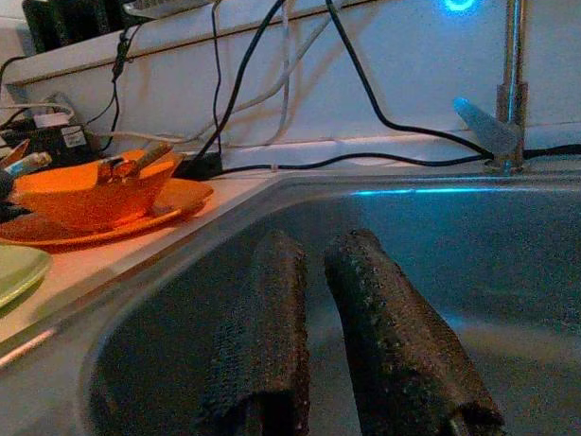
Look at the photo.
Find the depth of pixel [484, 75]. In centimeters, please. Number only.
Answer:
39
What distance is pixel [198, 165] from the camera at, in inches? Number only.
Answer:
23
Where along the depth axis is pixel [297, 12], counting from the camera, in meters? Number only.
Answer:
0.45
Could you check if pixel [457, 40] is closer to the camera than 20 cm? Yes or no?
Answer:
no
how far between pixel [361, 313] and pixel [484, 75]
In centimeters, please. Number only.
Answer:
41
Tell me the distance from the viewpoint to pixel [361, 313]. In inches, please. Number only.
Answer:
3
